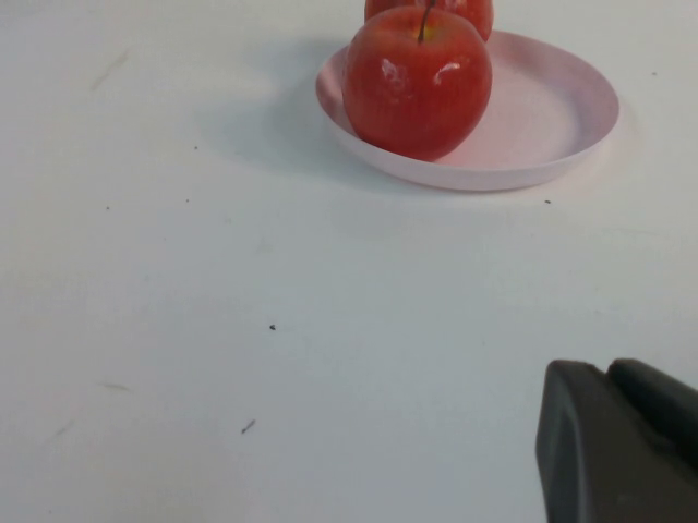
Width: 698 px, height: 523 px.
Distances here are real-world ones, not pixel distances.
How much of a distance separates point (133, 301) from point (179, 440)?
0.265ft

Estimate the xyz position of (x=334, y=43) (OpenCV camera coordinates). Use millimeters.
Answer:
(-8, -174, 506)

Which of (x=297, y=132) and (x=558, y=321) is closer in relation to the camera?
(x=558, y=321)

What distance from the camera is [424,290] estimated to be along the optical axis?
30.4 centimetres

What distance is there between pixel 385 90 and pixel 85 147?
0.605ft

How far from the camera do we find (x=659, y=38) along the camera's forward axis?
511 mm

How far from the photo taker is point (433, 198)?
0.36 metres

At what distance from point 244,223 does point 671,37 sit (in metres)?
0.38

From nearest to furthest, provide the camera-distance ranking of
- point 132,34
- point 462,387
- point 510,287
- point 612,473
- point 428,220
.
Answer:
point 612,473 < point 462,387 < point 510,287 < point 428,220 < point 132,34

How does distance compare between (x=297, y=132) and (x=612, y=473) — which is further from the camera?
(x=297, y=132)

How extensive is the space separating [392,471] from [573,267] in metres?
0.14

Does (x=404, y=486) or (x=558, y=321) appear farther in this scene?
(x=558, y=321)

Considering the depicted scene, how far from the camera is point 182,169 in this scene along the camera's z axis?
377 millimetres

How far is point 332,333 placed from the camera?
28.4 cm

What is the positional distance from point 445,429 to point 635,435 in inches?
6.66

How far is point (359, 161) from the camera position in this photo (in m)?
0.38

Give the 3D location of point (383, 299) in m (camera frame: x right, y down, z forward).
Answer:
(0.018, 0.013, 0.300)

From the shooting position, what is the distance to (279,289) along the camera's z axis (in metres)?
0.30

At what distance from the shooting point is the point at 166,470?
0.24 meters

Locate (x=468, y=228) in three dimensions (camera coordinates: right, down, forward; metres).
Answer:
(0.064, -0.022, 0.338)

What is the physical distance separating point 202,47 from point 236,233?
22.8 cm

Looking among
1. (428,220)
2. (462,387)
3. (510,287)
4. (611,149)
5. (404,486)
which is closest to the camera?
(404,486)

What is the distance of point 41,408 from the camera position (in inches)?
10.05
